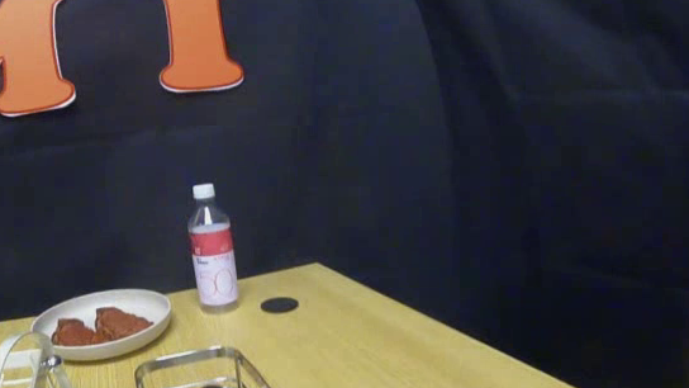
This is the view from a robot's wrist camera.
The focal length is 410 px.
Question: Between point x=117, y=62 and the bottle located at x=212, y=249, which is further from where the shot was taken?
Answer: point x=117, y=62

Question: Straight-line distance, the bottle located at x=212, y=249 to the wooden counter located at x=379, y=377?
Answer: 28.2 cm

Question: how far is point x=293, y=252 from point x=403, y=79 in real life
Answer: 46.3 cm

Question: How far off is the wooden counter located at x=379, y=377 from whoever took this picture?
Answer: 35.2 cm

Question: Where along the depth axis is point x=395, y=64, counting from the camera?
Answer: 82.7 cm

Question: Is point x=467, y=359 set back farther from the camera than point x=293, y=252?
Answer: nope

Question: What distance is there between point x=467, y=359 and point x=418, y=164?
Answer: 53.3 cm

Question: Tell me the distance between the camera and point x=418, y=164.
Answer: 85.0 cm

